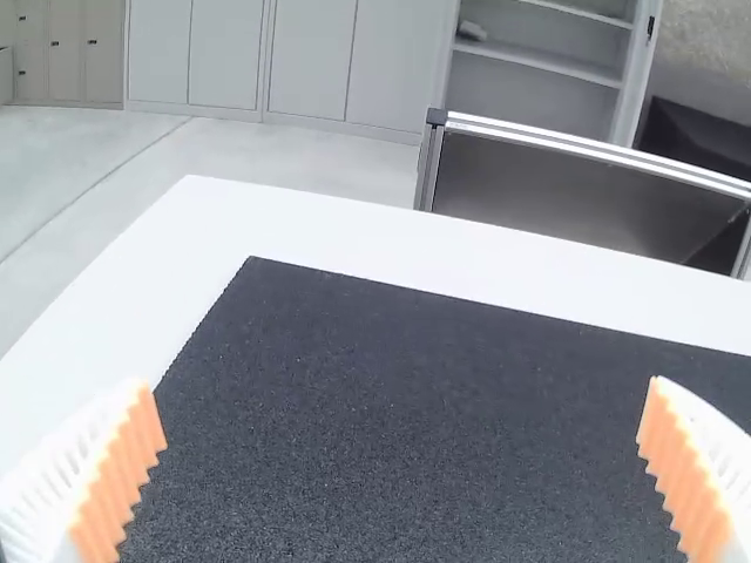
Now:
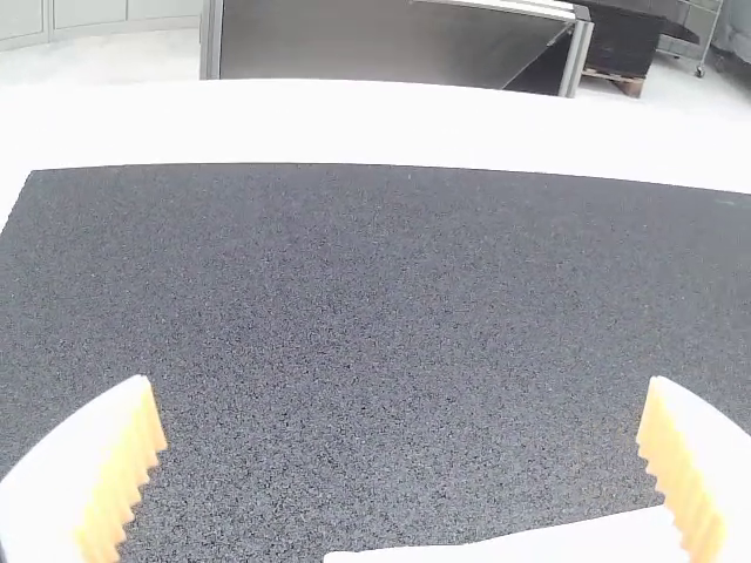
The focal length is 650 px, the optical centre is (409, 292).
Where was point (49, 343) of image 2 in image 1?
[249, 403]
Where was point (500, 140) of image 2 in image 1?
[664, 311]
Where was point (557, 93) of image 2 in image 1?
[730, 273]
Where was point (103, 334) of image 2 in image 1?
[299, 408]
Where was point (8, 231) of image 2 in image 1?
[223, 302]
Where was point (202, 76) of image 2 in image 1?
[415, 206]
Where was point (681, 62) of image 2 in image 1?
out of view
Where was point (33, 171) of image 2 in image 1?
[252, 257]
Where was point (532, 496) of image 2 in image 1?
out of view
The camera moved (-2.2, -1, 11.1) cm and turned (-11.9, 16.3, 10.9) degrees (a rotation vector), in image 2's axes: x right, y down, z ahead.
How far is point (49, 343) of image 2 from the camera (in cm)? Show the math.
Same point in image 1: (249, 403)
Lens distortion: too large to triangulate
Depth: about 42.6 cm
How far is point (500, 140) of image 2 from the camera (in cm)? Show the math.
Same point in image 1: (664, 311)
Lens distortion: too large to triangulate
Depth: about 78.5 cm
